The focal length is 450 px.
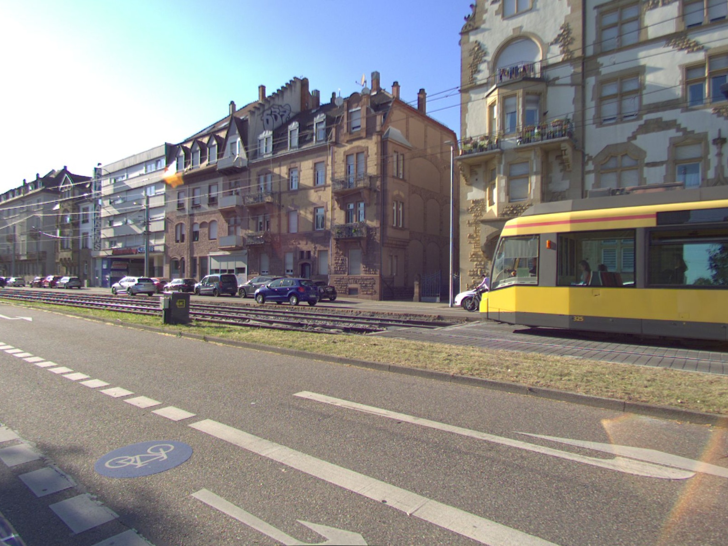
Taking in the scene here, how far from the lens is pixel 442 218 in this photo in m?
39.2

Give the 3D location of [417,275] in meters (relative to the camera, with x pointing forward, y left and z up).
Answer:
(29.66, -3.43, -0.14)

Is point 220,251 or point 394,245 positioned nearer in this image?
point 394,245

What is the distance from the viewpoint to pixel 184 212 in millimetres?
46694

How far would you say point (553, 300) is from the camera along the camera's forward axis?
37.0 ft

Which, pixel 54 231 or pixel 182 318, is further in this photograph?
pixel 54 231

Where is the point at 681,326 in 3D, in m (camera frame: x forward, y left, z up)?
(9.71, -6.44, -1.06)

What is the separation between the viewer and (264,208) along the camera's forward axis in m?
37.8

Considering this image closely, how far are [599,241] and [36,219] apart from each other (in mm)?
88063

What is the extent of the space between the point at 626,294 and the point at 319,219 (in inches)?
1151

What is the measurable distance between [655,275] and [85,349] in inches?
466

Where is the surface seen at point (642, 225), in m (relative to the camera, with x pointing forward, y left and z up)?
(10.21, -5.96, 1.00)

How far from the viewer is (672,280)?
9846 millimetres

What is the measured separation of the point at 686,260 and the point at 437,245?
94.3 ft

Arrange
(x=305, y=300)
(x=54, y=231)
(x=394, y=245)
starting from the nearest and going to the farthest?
(x=305, y=300), (x=394, y=245), (x=54, y=231)

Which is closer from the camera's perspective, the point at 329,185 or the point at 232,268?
the point at 329,185

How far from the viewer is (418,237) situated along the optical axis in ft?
118

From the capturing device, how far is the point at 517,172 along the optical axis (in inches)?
991

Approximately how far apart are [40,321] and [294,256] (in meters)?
23.3

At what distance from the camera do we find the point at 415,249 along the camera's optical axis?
3562 cm

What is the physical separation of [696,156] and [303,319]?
1916 cm

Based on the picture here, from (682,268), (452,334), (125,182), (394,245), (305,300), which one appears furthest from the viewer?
(125,182)

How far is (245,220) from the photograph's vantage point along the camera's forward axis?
40.6 m
